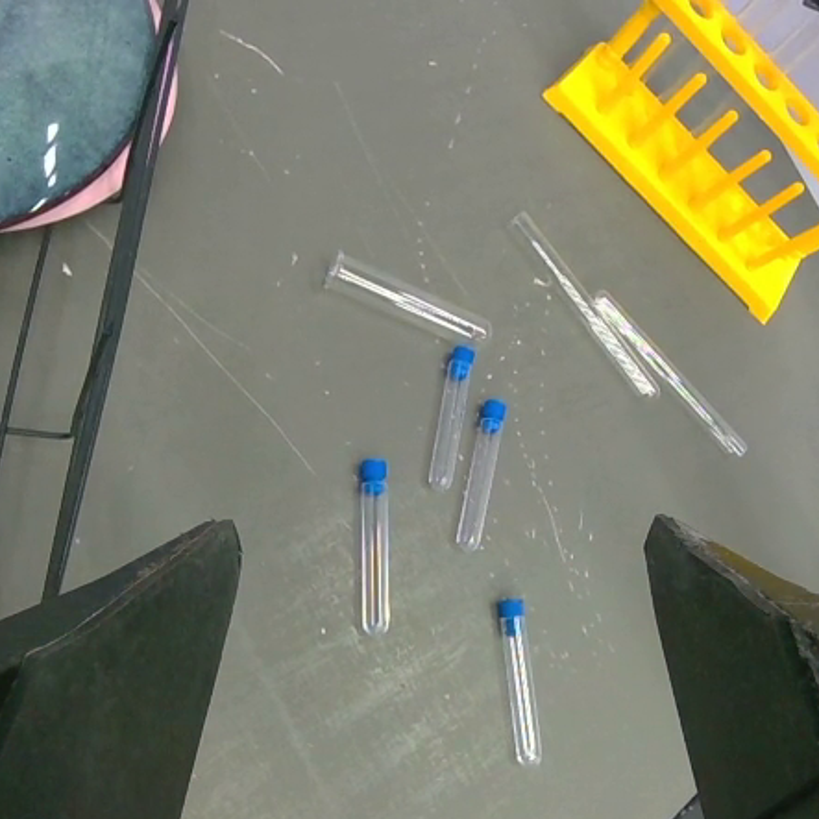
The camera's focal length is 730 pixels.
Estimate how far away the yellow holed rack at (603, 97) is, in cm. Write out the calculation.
True size: about 21.3 cm
Edge pixels: (618, 33), (814, 252)
Size in the image = sqrt((814 - 618)^2 + (252 - 33)^2) = 294 px
Distance = focal length * true size / size in the image = 730 * 21.3 / 294 = 52.9 cm
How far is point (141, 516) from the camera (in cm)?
32.7
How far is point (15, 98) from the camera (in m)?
0.288
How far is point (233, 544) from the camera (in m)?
0.149
